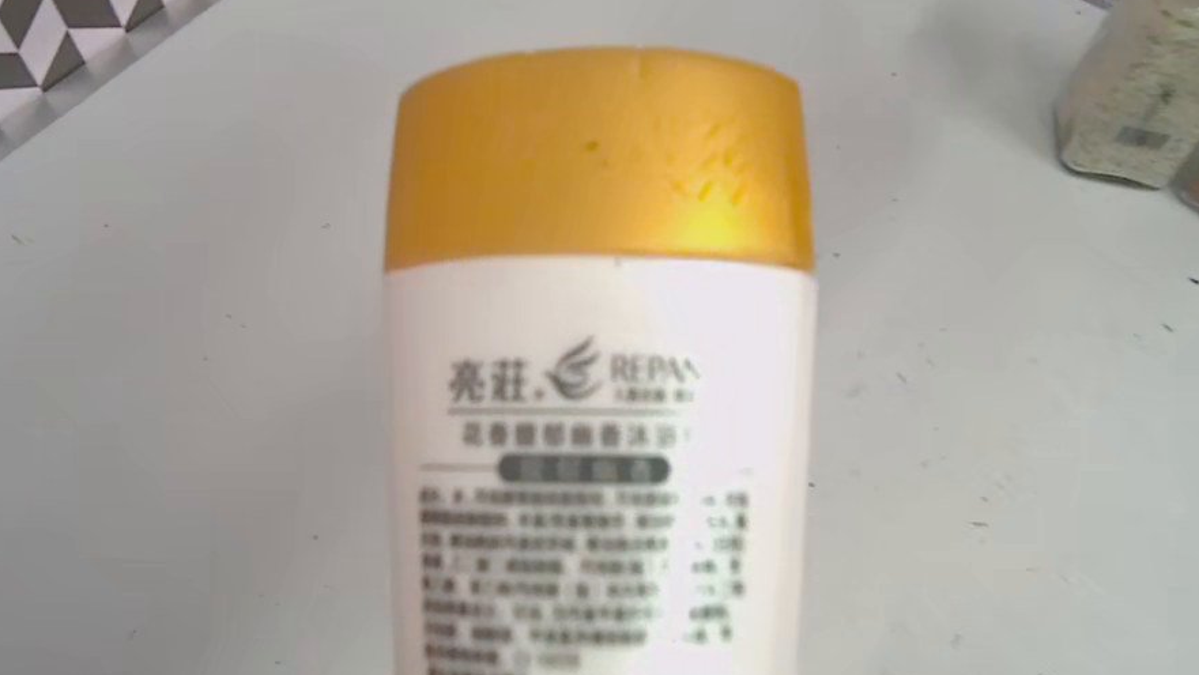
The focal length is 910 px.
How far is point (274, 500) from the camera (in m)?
0.320
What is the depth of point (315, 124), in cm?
41.3
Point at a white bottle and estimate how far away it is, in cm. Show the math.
Pixel: (602, 244)
Edge pixels: (396, 550), (800, 550)
Size in pixels = 800 - 396 = 404 px
Actual size ≈ 3.8 cm
Distance = focal length · actual size / size in pixels = 910 · 3.8 / 404 = 8.6 cm
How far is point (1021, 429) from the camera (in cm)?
34.1
